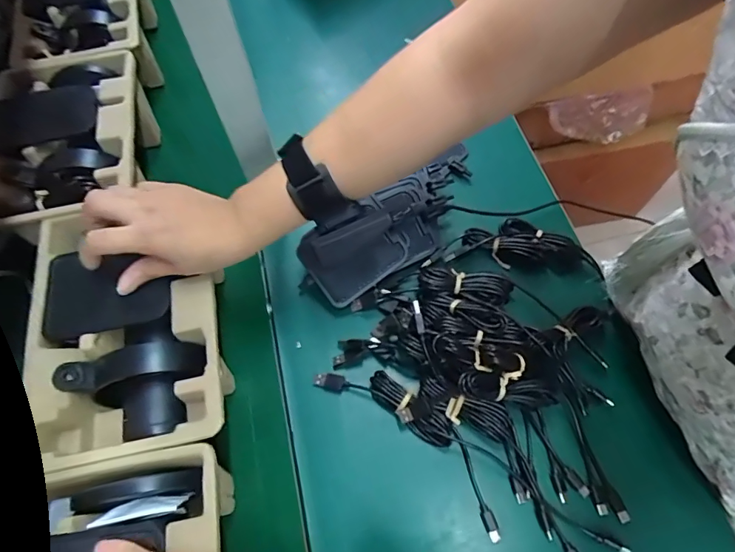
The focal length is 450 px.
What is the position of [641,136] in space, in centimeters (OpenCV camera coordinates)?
(59.3, -30.2, 97.1)

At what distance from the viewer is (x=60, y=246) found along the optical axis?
400 millimetres

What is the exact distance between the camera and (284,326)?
486 millimetres

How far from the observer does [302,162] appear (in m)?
0.34

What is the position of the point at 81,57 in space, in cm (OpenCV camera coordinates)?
(-31.9, -24.4, 50.1)

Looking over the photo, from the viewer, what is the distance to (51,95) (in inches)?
19.13

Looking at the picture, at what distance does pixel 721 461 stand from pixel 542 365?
0.14m

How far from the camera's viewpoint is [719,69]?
0.18m

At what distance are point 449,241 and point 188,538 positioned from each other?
36.1 centimetres

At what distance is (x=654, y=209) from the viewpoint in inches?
50.33

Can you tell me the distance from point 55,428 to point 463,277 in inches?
14.83

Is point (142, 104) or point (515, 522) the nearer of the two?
point (515, 522)

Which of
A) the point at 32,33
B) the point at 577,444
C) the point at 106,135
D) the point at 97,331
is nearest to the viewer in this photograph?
the point at 97,331

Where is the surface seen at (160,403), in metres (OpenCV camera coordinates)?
(-0.166, 0.103, 0.361)

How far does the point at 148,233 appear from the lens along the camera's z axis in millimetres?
345

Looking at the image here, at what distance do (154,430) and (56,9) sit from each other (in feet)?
1.75

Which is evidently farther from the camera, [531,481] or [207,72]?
[207,72]

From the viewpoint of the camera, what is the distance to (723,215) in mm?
196

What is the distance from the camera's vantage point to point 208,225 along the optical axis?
0.35m

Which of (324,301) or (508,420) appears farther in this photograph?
(324,301)

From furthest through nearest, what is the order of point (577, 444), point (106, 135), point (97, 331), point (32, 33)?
point (32, 33) > point (106, 135) > point (577, 444) > point (97, 331)

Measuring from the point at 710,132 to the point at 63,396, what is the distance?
43.8cm

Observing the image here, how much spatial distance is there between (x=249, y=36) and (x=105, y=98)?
210mm
